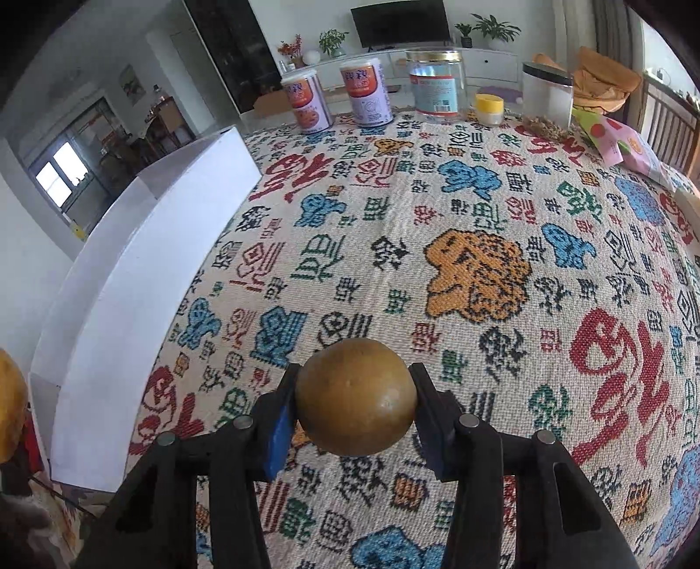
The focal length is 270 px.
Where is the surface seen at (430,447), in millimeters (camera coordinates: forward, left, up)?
(76, -25, -47)

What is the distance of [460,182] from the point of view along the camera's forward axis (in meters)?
0.26

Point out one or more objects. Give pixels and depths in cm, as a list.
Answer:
- cloth (438, 228): 23.0 cm
- smaller fruit (355, 396): 8.4 cm

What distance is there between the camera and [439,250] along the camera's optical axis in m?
0.22

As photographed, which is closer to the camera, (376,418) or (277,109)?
(376,418)

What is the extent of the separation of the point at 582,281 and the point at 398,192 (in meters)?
0.20

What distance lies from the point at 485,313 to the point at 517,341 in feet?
0.10

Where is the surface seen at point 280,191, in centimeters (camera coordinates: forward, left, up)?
(33.0, 9.8, 14.6)

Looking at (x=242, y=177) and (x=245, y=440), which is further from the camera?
(x=242, y=177)

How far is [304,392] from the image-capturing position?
9.0 cm

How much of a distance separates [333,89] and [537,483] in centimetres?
307.0

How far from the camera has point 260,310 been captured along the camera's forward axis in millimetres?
231

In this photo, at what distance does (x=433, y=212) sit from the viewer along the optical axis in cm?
24.2

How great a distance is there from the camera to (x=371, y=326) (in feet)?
0.64

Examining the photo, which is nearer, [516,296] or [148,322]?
[516,296]

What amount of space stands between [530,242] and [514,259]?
2.8 centimetres

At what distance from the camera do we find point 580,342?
14.4 centimetres

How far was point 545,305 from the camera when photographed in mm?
166
